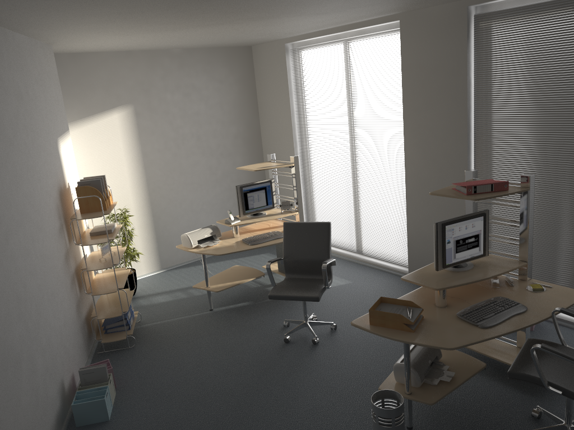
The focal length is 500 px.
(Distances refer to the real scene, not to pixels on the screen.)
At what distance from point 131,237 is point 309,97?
2984 millimetres

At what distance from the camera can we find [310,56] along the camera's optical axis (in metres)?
6.74

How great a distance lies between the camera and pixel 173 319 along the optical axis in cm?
549

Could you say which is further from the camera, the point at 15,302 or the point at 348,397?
the point at 348,397

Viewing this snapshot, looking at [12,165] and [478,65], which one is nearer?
[12,165]

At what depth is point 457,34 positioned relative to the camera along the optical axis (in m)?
4.77

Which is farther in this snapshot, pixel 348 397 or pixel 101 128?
pixel 101 128

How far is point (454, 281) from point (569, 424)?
1.12 m

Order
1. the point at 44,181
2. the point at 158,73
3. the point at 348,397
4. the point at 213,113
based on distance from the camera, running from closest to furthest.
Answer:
the point at 348,397 < the point at 44,181 < the point at 158,73 < the point at 213,113

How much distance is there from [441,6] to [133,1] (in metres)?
3.05

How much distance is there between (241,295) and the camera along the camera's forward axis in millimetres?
5940

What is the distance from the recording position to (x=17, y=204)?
11.5 feet

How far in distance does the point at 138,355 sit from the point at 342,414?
215 centimetres

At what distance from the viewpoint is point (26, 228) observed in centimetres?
363

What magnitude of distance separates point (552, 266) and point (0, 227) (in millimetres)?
4553

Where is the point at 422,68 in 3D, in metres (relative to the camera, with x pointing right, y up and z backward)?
(1.41, 1.53, -5.17)

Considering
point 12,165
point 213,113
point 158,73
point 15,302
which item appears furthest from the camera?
point 213,113

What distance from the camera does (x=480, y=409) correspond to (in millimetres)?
3571

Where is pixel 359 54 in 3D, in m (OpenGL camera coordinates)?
(0.86, 1.90, -5.89)

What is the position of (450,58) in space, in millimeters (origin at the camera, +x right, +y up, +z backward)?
(1612, 1540, -4887)

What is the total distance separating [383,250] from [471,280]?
272 cm

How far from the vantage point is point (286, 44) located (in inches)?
269

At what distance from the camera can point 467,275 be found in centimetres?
369
